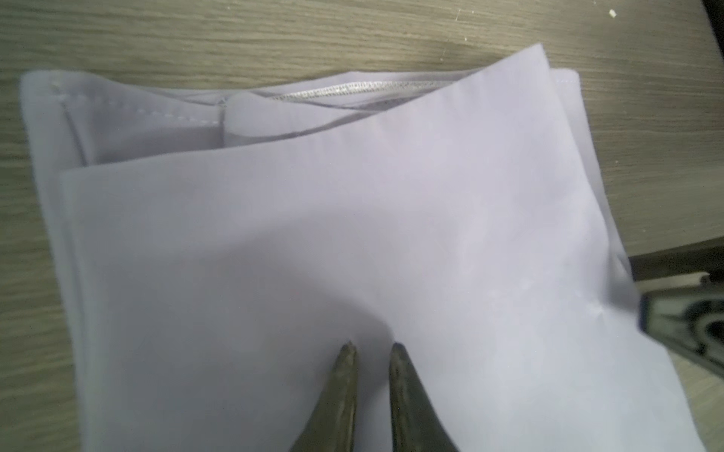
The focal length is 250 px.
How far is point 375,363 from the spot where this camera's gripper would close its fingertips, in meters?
0.003

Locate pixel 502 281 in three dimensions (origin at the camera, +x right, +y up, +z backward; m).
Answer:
(0.053, -0.024, -0.101)

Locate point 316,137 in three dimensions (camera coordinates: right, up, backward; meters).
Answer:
(-0.023, 0.032, -0.108)

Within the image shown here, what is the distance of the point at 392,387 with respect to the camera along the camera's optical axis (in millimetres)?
80

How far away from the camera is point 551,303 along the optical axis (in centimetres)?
10.3

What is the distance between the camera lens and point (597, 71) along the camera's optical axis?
0.184 metres

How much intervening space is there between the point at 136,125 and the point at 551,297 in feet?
0.572

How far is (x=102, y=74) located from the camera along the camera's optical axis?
95 millimetres

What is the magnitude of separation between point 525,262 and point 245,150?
0.120m

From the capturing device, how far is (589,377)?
0.332ft

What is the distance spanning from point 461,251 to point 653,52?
270mm

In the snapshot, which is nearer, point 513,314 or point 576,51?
point 513,314

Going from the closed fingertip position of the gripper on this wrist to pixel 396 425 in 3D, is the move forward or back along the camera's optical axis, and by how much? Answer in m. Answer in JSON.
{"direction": "back", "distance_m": 0.018}

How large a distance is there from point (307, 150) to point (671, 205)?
25.6cm

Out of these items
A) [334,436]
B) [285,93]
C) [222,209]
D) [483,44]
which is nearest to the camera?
[334,436]

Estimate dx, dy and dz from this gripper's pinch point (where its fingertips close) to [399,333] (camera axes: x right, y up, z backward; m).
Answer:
(0.012, 0.008, -0.004)

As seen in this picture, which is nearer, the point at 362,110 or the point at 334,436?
the point at 334,436

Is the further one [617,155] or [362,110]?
[617,155]

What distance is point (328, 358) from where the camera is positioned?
0.092 metres

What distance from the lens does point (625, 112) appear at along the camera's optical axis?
186mm

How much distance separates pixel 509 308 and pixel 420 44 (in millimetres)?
131

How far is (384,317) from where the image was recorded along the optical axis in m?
0.098

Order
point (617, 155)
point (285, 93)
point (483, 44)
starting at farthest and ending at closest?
point (617, 155), point (483, 44), point (285, 93)

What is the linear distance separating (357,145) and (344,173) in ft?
0.045

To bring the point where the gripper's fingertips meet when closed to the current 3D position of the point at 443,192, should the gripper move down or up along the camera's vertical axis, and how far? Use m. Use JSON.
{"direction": "up", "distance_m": 0.060}

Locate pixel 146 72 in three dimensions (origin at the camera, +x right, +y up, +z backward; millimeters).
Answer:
(-89, 53, -100)

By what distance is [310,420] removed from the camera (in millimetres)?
61
